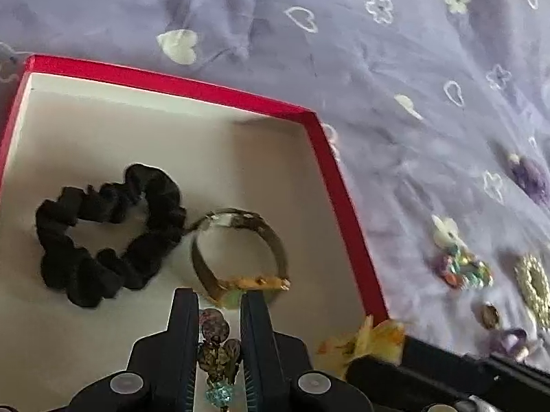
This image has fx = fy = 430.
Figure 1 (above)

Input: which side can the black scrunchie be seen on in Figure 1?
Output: left
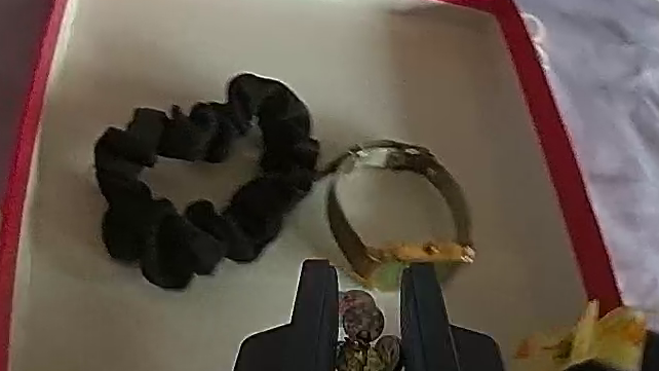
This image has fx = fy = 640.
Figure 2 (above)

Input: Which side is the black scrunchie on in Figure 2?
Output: left
